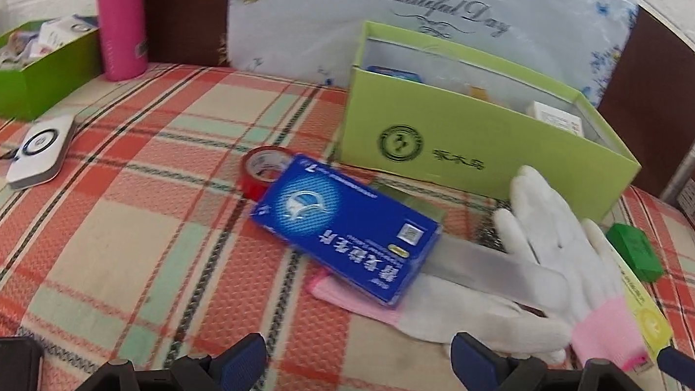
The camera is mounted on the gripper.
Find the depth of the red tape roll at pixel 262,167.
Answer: around 257 mm
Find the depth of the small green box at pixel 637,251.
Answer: around 292 mm
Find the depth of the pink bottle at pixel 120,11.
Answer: around 298 mm
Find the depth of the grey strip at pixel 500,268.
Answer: around 218 mm
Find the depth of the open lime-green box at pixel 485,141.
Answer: around 267 mm
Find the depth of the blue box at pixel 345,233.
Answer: around 211 mm
